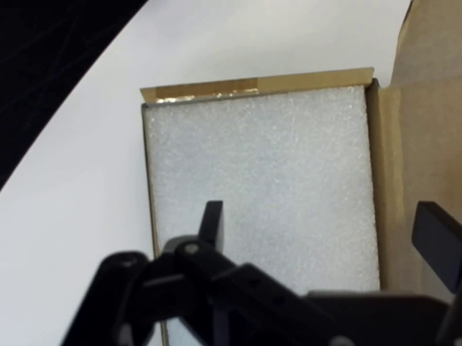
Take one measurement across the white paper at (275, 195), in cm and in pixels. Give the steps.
True size ≈ 12.2 cm
Opposite edges: (151, 205), (372, 188)
Size in pixels = √((372 - 151)² + (205 - 188)²) = 222 px
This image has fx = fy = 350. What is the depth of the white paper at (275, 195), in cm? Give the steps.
Depth = focal length × true size / size in pixels = 350 × 12.2 / 222 = 19.2 cm
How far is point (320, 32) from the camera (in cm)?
22.2
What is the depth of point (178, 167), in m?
0.195
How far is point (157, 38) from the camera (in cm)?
22.0
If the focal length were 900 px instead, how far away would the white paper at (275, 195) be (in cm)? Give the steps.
Depth = focal length × true size / size in pixels = 900 × 12.2 / 222 = 49.5 cm
